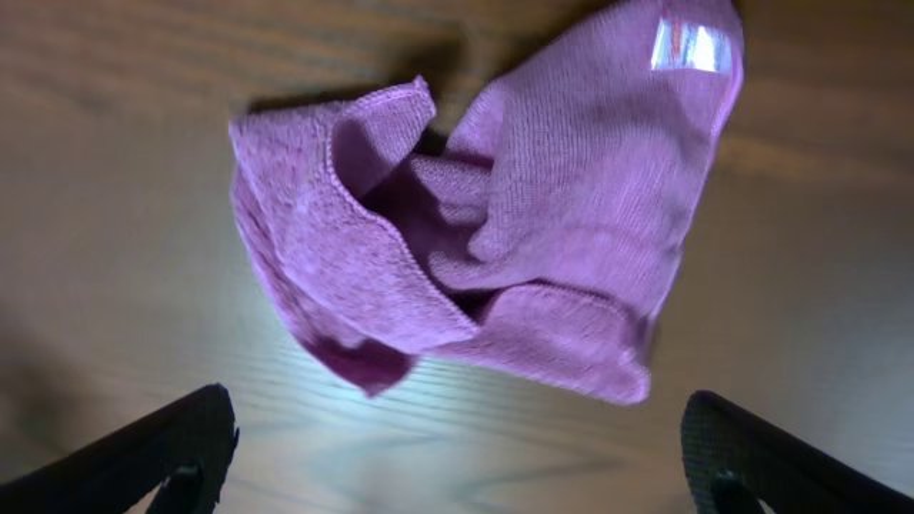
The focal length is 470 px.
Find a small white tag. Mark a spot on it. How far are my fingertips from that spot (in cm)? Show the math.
Where the fingertips would meet: at (451, 425), depth ≈ 9.5 cm
Small white tag: at (690, 44), depth ≈ 18.2 cm
Ahead = object depth - fingertip depth = 18.2 - 9.5 = 8.7 cm
Right of the fingertips ≈ 9.4 cm
Down from the fingertips ≈ -11.8 cm
Distance = √(ahead² + right² + down²) = √(8.7² + 9.4² + (-11.8)²) = 17.4 cm
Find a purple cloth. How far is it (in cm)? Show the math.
Position in the image: (483, 256)
Opposite edges: (233, 202), (696, 202)
Span in pixels = 696 - 233 = 463 px
Physical span ≈ 22.2 cm
Distance from the camera = focal length × physical span / span in pixels = 470 × 22.2 / 463 = 22.5 cm
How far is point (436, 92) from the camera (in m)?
0.219
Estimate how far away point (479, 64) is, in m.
0.213
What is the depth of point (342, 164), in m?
0.193
